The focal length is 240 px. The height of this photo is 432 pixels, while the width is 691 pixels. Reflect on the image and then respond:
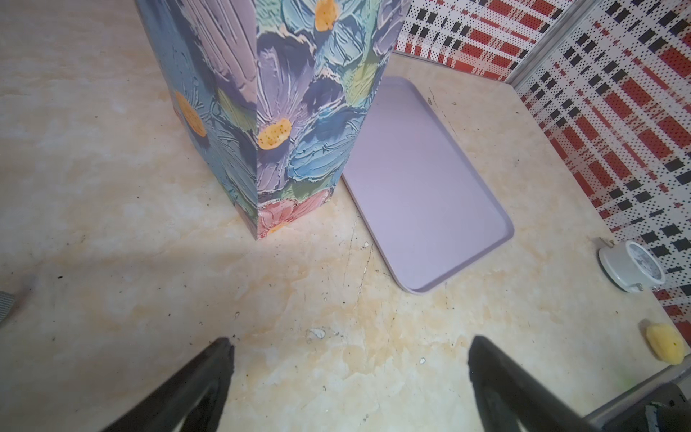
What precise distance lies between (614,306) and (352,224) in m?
0.502

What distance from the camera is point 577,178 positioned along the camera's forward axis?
2.156 feet

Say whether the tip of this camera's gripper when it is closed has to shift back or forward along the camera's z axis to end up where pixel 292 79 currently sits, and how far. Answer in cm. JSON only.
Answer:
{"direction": "forward", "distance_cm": 4.5}

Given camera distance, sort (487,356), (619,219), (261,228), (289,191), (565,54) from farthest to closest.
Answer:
(565,54) → (619,219) → (261,228) → (289,191) → (487,356)

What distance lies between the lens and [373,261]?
316 mm

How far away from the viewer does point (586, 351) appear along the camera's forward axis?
14.34 inches

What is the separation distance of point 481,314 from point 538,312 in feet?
0.366

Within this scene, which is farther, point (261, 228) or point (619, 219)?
point (619, 219)

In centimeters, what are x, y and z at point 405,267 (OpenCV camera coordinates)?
(7.3, 6.8, 32.5)

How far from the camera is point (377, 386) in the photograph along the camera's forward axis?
25.2 cm

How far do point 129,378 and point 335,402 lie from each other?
0.575 ft

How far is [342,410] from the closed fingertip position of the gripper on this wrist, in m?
0.188

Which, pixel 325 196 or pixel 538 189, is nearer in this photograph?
pixel 325 196

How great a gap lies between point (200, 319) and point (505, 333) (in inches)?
14.67

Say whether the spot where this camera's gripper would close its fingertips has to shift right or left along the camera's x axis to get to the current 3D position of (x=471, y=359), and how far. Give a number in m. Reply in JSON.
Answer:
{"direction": "right", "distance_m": 0.047}

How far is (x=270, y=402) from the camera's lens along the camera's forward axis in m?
0.218

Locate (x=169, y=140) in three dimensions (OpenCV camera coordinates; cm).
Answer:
(-22.5, -8.4, 30.0)

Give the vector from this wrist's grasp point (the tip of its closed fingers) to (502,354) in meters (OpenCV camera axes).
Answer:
(0.052, -0.007, -0.013)

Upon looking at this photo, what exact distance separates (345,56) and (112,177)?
11.02 inches

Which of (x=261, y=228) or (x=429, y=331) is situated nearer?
(x=261, y=228)

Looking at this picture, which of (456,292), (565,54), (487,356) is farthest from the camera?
(565,54)

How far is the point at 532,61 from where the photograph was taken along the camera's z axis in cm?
73.1

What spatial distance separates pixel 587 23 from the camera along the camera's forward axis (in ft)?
2.061

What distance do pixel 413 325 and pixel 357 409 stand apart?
0.104 metres

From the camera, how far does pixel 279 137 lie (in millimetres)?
168

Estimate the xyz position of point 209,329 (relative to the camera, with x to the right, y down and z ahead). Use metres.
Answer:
(-0.133, 0.102, 0.228)

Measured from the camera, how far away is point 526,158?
57.2 cm
